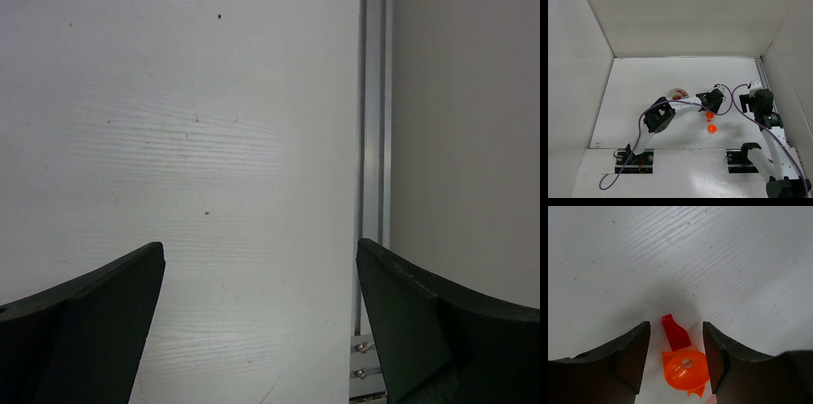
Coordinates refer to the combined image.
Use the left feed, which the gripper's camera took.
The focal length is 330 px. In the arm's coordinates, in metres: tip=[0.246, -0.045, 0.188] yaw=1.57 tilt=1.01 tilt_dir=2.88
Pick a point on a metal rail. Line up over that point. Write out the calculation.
Metal rail: pixel (375, 168)
Going straight down, the gripper lands at: (197, 240)
Error right in the picture ≈ 0.209 m
Error up in the picture ≈ 0.082 m
Picture right, in the arm's axes = (cos(yaw), sin(yaw)) = (cos(1.57), sin(1.57)) = (0.001, 1.000)
Picture up, in the arm's axes = (-sin(yaw), cos(yaw)) = (-1.000, 0.001)
Move = error right · picture right + error up · picture up = 0.209 · (0.001, 1.000) + 0.082 · (-1.000, 0.001) = (-0.082, 0.209) m
Target = tip + move = (0.246, -0.045) + (-0.082, 0.209) = (0.164, 0.164) m
Length of the move = √((-0.082)² + 0.209²) = 0.225 m
Lined up to begin with (within 0.02 m)? 0.225 ≥ 0.02, so no
